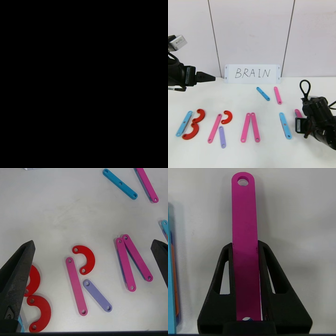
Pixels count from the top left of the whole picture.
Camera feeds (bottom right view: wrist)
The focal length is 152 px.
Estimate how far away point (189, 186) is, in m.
0.14
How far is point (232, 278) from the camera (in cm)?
9.7
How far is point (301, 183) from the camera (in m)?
0.14
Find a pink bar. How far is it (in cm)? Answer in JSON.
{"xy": [245, 226], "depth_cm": 12.2}
